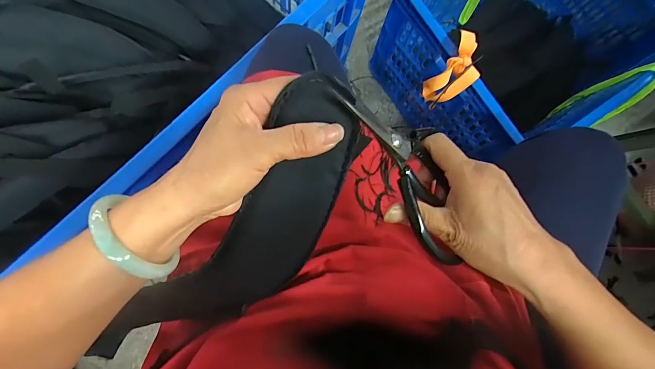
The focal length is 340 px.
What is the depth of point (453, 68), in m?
0.563
